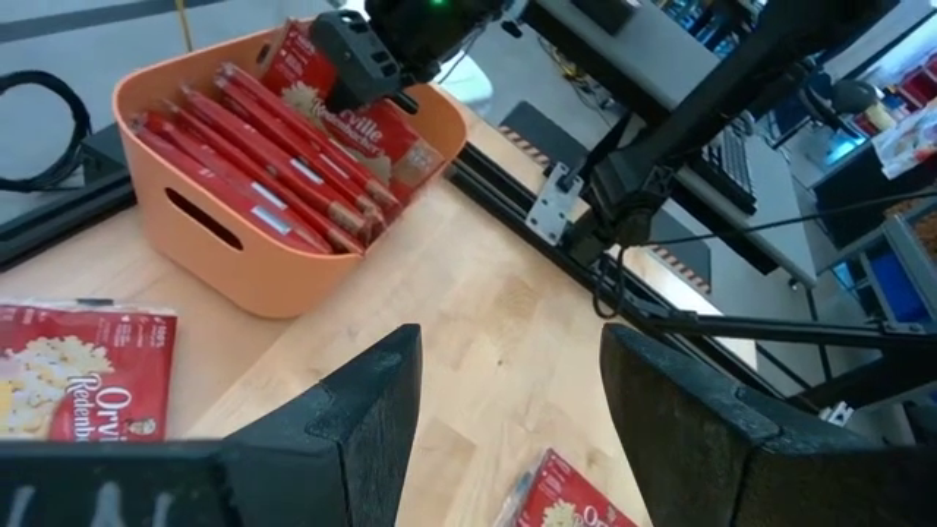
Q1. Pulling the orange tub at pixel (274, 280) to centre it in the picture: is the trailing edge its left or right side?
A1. left

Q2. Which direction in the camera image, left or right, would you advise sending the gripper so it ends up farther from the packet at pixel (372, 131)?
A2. right

